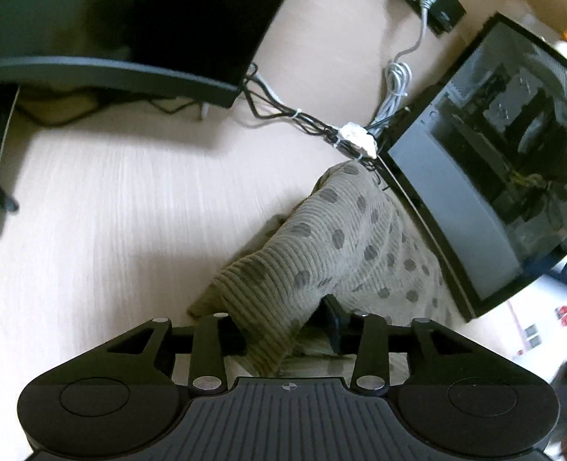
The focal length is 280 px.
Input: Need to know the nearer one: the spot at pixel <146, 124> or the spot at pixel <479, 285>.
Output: the spot at pixel <146, 124>
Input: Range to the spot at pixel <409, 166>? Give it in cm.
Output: 46.2cm
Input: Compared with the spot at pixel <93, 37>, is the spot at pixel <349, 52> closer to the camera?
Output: nope
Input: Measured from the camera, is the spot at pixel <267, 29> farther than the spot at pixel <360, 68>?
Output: nope
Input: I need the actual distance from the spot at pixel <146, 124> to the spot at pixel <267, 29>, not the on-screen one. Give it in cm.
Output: 18.0cm
